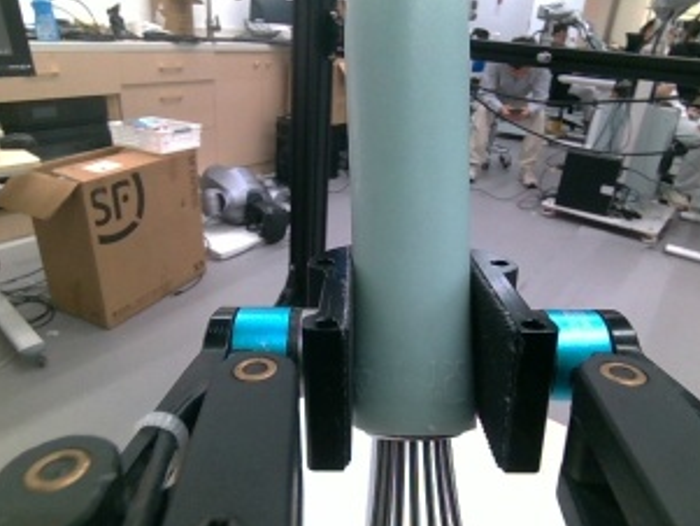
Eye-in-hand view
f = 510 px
The distance between the lens and the teal handle @ <412, 210> is 3.1 inches.
From the lens, the surface at <47, 292> is about 77.1 inches away.
The z-distance from the camera to the surface at <380, 147> is 3.1 inches.
The range from the camera to the surface at <29, 17> is 90.7 inches.
Compared with the surface at <475, 473>, the surface at <498, 143> is farther from the lens by 156.0 inches.
Out of the surface at <377, 408> and the surface at <163, 422>, closest to the camera is the surface at <163, 422>.
